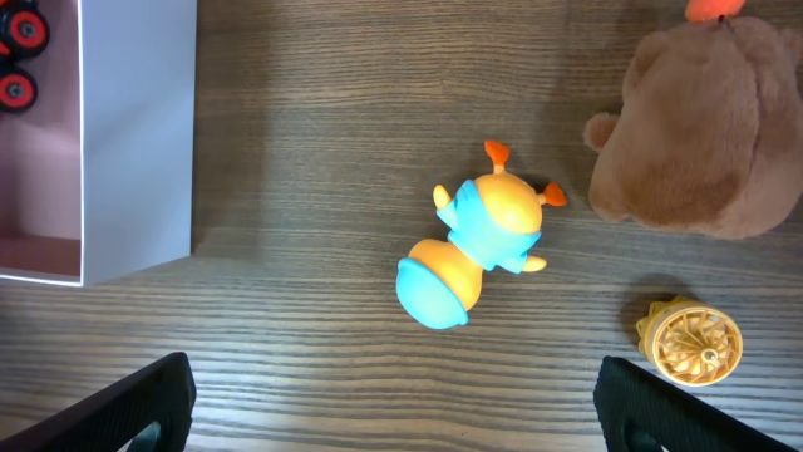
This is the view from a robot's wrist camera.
Which is nearer to bumping into the top border of the picture: the brown plush bear at (709,126) or the small yellow ridged disc at (690,342)?
Answer: the brown plush bear
Which is nearer to bumping into the bottom border of the picture: the brown plush bear at (709,126) or the small yellow ridged disc at (690,342)?
Answer: the small yellow ridged disc
Pulling the brown plush bear at (709,126) toward the side edge of the photo it's farthest from: left or right?
Answer: left
